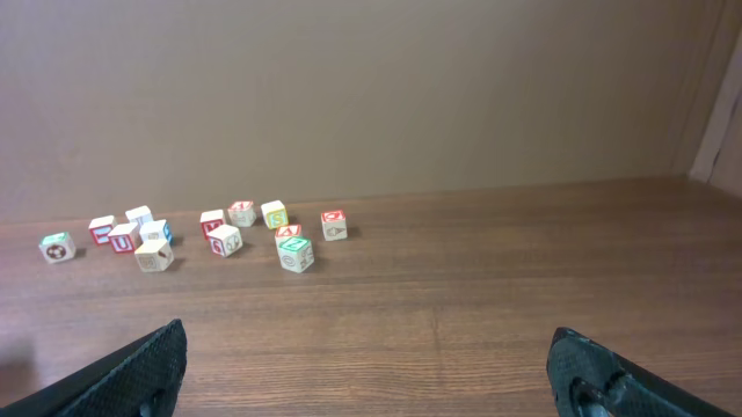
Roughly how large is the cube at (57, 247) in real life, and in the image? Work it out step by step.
Real size ≈ 3.8 cm
Edges: (53, 234), (61, 261)
Apparent size = √((61 - 53)² + (261 - 234)²) = 28 px
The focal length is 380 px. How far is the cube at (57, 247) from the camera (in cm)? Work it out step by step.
Distance from the camera = focal length · real size / apparent size = 380 · 3.8 / 28 = 51.6 cm
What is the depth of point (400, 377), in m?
0.304
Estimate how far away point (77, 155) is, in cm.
60.8
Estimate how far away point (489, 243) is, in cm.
47.3
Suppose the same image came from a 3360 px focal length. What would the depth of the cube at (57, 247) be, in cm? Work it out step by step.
Distance from the camera = focal length · real size / apparent size = 3360 · 3.8 / 28 = 456.0 cm
